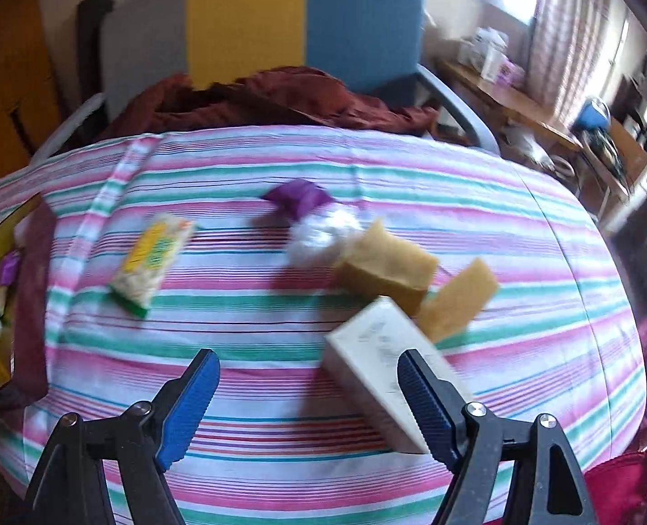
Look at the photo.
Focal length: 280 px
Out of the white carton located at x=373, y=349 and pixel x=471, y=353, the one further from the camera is pixel x=471, y=353.
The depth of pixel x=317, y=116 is 45 cm.
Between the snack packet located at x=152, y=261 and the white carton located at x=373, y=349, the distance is 20 cm.
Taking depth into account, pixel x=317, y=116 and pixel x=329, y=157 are 16 cm apart.
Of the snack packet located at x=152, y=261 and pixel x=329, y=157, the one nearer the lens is the snack packet located at x=152, y=261.
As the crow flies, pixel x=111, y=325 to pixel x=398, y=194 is 34 cm.
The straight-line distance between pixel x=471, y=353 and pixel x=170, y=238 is 30 cm.
